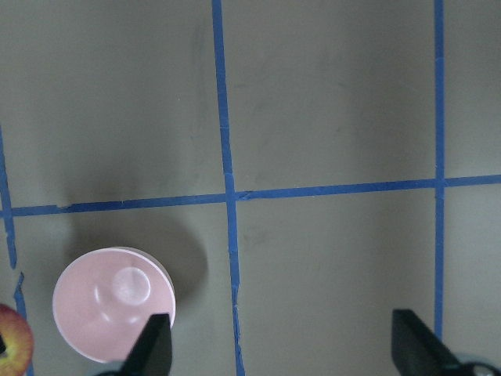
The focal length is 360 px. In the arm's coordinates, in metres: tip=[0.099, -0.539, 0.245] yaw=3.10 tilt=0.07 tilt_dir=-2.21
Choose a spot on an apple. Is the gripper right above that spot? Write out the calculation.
Apple: at (16, 336)
Going straight down, the gripper lands at: (256, 231)
Error right in the image: about -0.218 m
Error up in the image: about -0.075 m
Image right, in the arm's axes = (cos(yaw), sin(yaw)) = (cos(3.10), sin(3.10)) = (-0.999, 0.042)
Image up, in the arm's axes = (-sin(yaw), cos(yaw)) = (-0.042, -0.999)
Move = error right * image right + error up * image up = -0.218 * (-0.999, 0.042) + (-0.075) * (-0.042, -0.999) = (0.221, 0.066) m
Goal = tip + move = (0.099, -0.539) + (0.221, 0.066) = (0.320, -0.473) m
Length of the move = sqrt(0.221^2 + 0.066^2) = 0.231 m
Lined up (within 0.02 m)? 0.231 >= 0.02, so no
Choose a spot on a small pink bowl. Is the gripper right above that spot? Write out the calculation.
Small pink bowl: at (108, 291)
Going straight down, the gripper lands at: (256, 231)
Error right in the image: about -0.168 m
Error up in the image: about -0.066 m
Image right, in the arm's axes = (cos(yaw), sin(yaw)) = (cos(3.10), sin(3.10)) = (-0.999, 0.042)
Image up, in the arm's axes = (-sin(yaw), cos(yaw)) = (-0.042, -0.999)
Move = error right * image right + error up * image up = -0.168 * (-0.999, 0.042) + (-0.066) * (-0.042, -0.999) = (0.171, 0.059) m
Goal = tip + move = (0.099, -0.539) + (0.171, 0.059) = (0.270, -0.480) m
Length of the move = sqrt(0.171^2 + 0.059^2) = 0.181 m
Lined up (within 0.02 m)? 0.181 >= 0.02, so no
